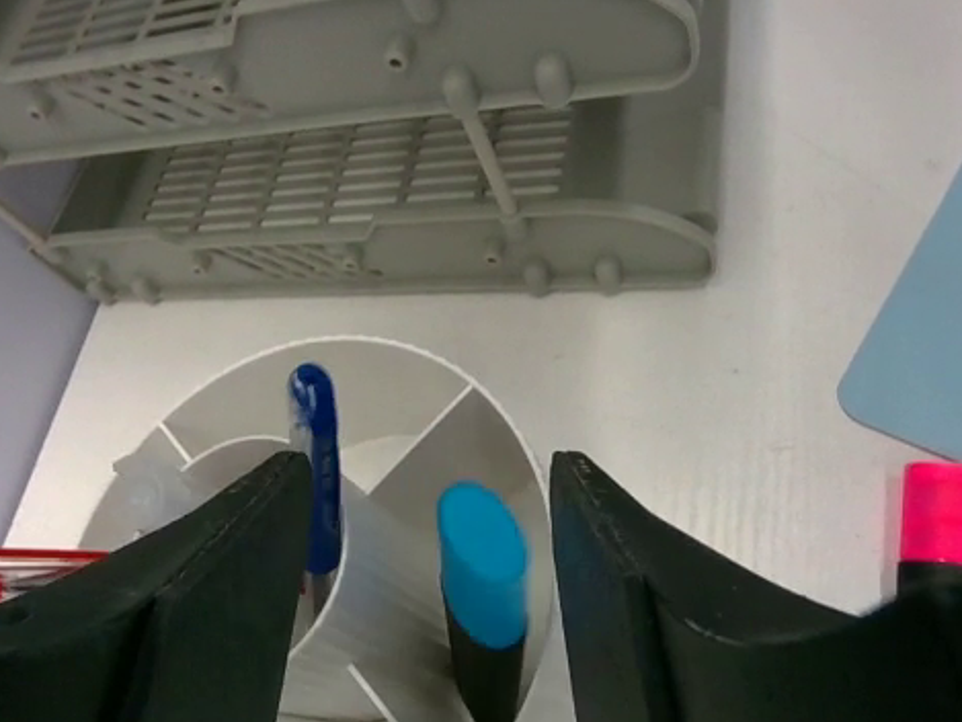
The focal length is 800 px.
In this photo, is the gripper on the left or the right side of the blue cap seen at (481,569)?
left
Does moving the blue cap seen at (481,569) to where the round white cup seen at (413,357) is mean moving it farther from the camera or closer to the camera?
farther
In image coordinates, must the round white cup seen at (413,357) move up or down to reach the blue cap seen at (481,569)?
down
